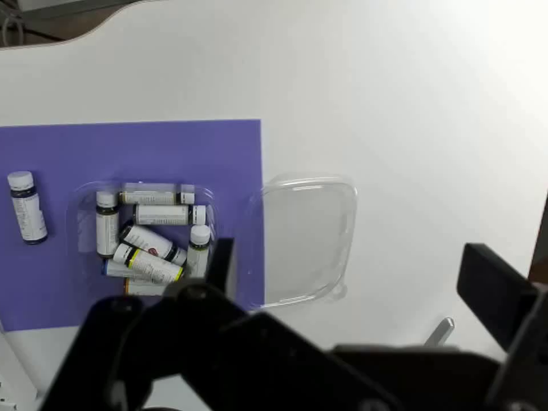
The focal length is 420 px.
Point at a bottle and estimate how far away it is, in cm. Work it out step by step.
Pixel: (24, 196)
Edge pixels: (18, 171), (36, 244)
Size in the image = sqrt((36 - 18)^2 + (244 - 171)^2) = 75 px
Actual size ≈ 8.3 cm
Depth = focal length * actual size / size in the image = 420 * 8.3 / 75 = 46.5 cm
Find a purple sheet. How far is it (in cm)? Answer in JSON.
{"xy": [202, 153], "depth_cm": 46.4}
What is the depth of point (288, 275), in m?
0.557
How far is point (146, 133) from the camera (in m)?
0.445
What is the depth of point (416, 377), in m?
0.088
